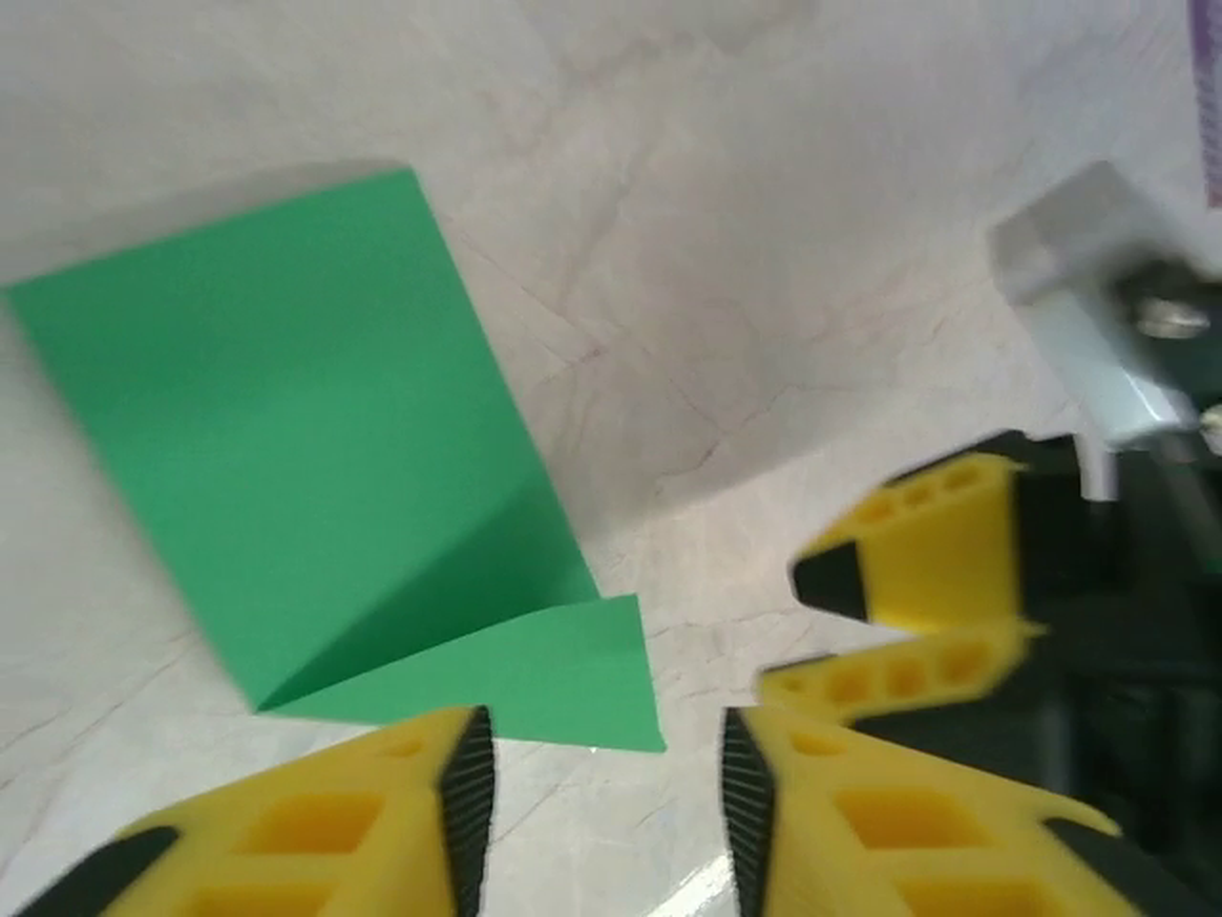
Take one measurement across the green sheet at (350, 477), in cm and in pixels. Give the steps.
Actual span ≈ 9.3 cm
Opposite edges: (169, 566), (510, 399)
Apparent span = √((510 - 169)² + (566 - 399)²) = 380 px
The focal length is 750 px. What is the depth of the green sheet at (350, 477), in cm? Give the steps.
Depth = focal length · actual span / apparent span = 750 · 9.3 / 380 = 18.4 cm
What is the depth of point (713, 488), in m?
0.25
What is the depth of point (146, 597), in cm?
16.4
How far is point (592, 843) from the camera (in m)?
0.23
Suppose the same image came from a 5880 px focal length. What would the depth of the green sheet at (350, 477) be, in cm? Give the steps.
Depth = focal length · actual span / apparent span = 5880 · 9.3 / 380 = 143.9 cm
